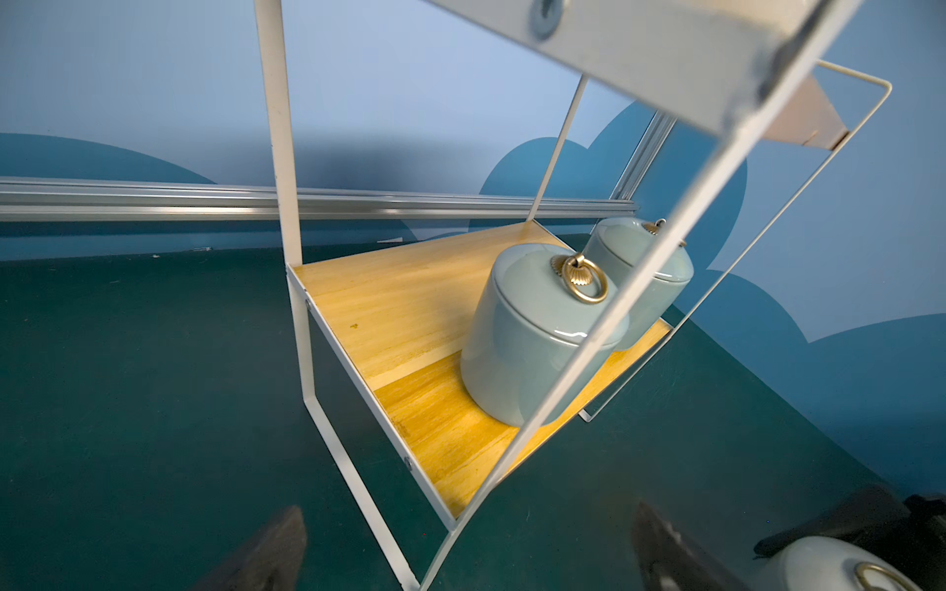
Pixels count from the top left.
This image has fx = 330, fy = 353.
Input: If the end effector travels 6.4 inches straight along where it's pointed, does it stop short of the end grey-blue canister at (533, 321)? Return a boolean.
Output: False
Input: wrist camera vertical offset from the gripper's centerline to the end grey-blue canister at (533, 321)
Output: 0.8 inches up.
Input: can u tell if the end grey-blue canister at (533, 321) is left or right of gripper
Output: Right.
